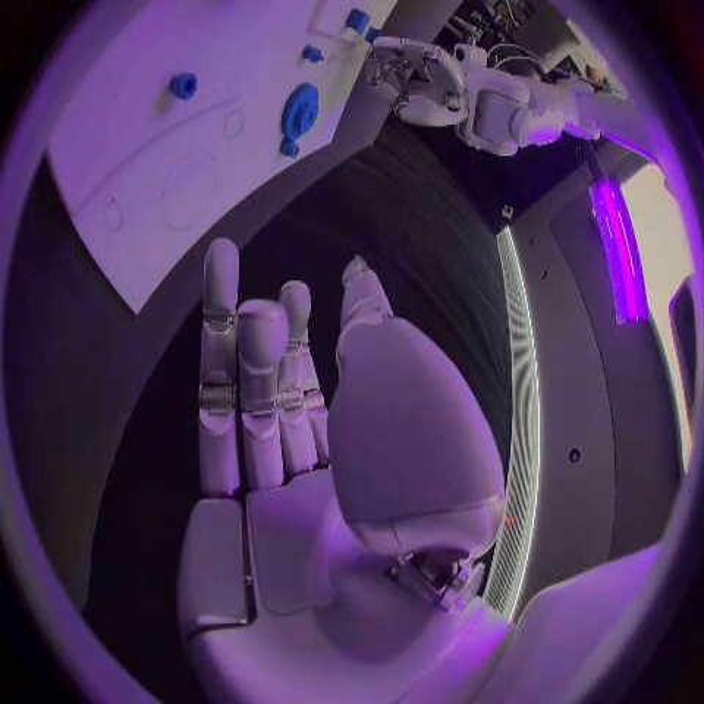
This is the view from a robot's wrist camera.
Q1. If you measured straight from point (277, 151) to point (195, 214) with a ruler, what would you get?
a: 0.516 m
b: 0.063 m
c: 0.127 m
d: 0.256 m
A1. c

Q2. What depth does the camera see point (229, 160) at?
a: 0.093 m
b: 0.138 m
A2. b

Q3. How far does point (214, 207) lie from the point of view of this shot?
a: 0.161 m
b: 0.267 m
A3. a

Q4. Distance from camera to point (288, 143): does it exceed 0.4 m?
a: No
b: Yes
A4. a

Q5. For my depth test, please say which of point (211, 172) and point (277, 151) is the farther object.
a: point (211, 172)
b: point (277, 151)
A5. b

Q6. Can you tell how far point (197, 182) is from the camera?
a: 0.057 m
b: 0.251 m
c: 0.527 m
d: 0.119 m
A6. d

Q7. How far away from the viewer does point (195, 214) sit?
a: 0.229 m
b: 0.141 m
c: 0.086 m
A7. b

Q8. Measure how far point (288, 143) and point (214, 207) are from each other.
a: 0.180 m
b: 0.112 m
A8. b

